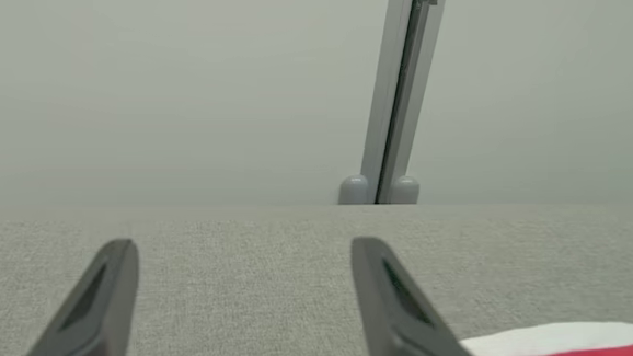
- Please tell me whether the point at <619, 228> or the point at <102, 77> is farther from the camera.
= point at <102, 77>
- Do you think the point at <70, 233> or the point at <284, 128> is closer to the camera?
= point at <70, 233>
- the depth at the point at <440, 249>? Use m. Just the number.
= 0.372
- Distance from camera: which is greater, the point at <227, 335> or the point at <584, 87>?
= point at <584, 87>
- What distance separates the point at <227, 335> from the point at <284, 128>? Use m. Just the number.
= 0.483
